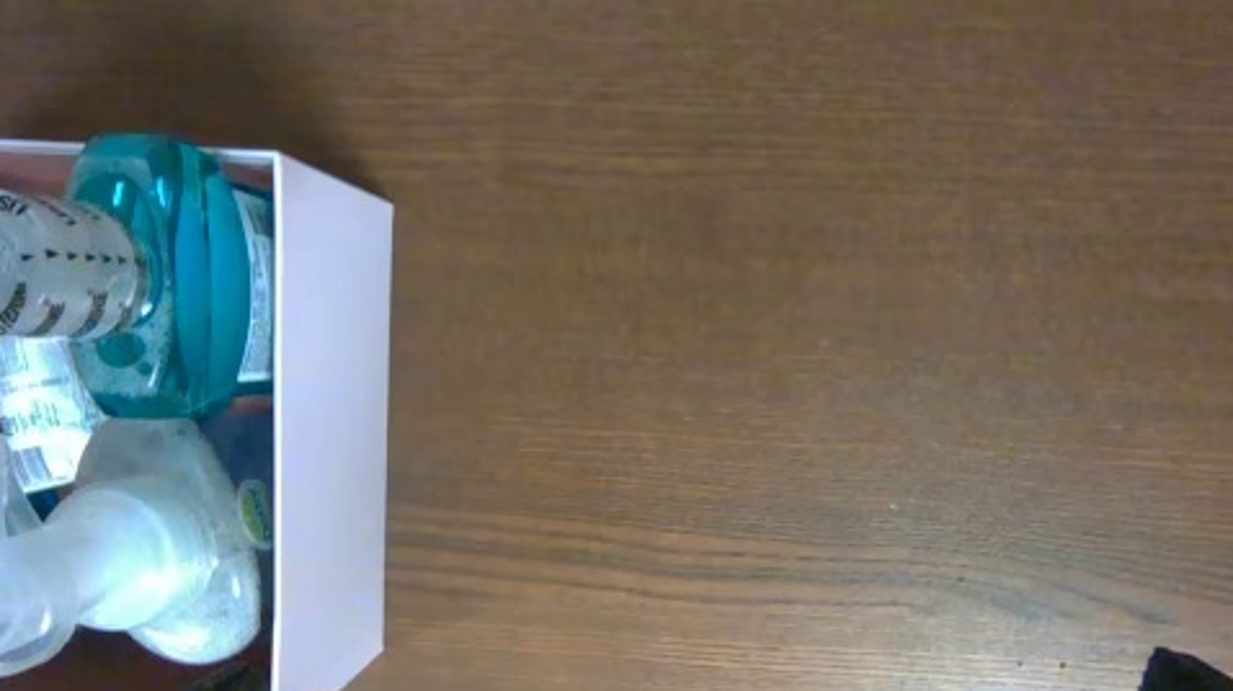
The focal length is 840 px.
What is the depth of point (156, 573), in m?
0.224
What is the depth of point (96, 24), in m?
0.345
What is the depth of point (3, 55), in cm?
34.7
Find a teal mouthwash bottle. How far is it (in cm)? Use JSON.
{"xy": [125, 266], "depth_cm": 20.2}
